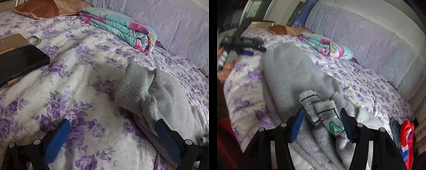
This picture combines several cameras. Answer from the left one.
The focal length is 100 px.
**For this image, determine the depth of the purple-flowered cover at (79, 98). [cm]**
13.3 cm

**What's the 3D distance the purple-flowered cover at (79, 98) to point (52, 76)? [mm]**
50 mm

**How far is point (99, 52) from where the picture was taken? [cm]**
26.4 cm

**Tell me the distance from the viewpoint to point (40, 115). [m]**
0.089 m

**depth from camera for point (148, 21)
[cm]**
68.1 cm

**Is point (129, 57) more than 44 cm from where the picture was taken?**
no

